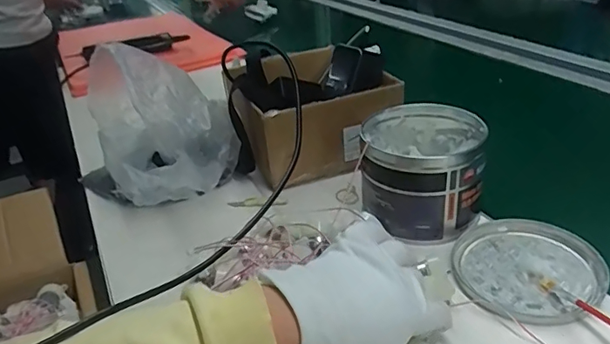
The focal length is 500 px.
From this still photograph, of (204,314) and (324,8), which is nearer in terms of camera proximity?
(204,314)

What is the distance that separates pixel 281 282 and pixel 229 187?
0.363 metres

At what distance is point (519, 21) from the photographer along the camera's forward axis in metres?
1.538

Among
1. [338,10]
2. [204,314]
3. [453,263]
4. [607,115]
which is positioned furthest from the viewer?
[338,10]

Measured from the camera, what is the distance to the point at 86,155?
109.4 cm

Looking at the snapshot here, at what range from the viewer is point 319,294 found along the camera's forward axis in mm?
297

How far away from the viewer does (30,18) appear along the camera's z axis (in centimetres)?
116.0

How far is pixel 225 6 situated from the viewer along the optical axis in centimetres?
134.2

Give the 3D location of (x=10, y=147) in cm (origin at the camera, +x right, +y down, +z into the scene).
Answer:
(-88.0, -7.1, 149.8)

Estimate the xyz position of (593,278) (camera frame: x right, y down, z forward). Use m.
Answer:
(0.256, 0.094, 0.446)

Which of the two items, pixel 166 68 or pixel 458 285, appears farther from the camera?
pixel 166 68

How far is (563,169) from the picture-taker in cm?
89.3

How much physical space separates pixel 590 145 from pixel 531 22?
0.805 meters

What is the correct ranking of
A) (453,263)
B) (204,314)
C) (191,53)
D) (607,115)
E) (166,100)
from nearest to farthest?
(204,314) → (453,263) → (166,100) → (607,115) → (191,53)

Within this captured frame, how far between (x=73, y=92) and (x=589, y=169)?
97.2 cm

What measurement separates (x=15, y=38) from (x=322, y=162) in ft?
2.864

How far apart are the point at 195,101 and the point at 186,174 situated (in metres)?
0.106

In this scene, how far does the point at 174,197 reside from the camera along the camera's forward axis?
59.8 centimetres

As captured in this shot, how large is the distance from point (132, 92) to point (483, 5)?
4.360 feet

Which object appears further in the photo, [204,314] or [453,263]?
[453,263]

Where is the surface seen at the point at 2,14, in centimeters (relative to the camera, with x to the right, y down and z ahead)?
(-63.2, -32.8, 104.9)

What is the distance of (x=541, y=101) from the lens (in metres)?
0.881

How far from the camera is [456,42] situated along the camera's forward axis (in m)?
1.075
